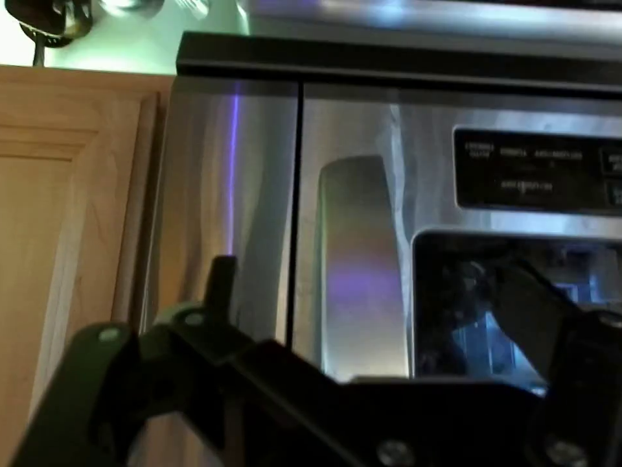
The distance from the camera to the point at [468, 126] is 11.1 inches.
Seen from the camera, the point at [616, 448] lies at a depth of 2.9 inches.
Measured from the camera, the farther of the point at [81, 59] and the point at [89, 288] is the point at [81, 59].
